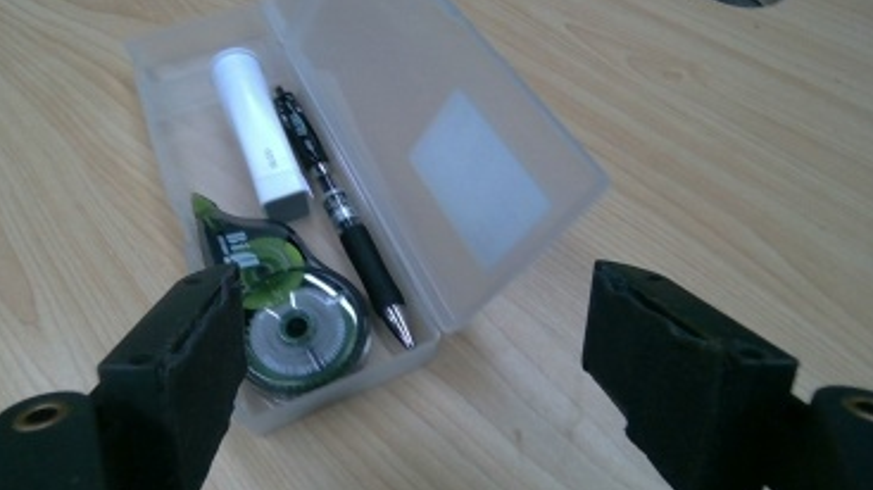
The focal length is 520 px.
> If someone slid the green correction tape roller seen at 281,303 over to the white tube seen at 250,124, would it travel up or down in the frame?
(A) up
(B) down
(A)
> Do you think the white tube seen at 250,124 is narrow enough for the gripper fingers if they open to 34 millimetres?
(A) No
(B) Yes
(B)
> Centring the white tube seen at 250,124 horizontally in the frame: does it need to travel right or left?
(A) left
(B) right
(B)
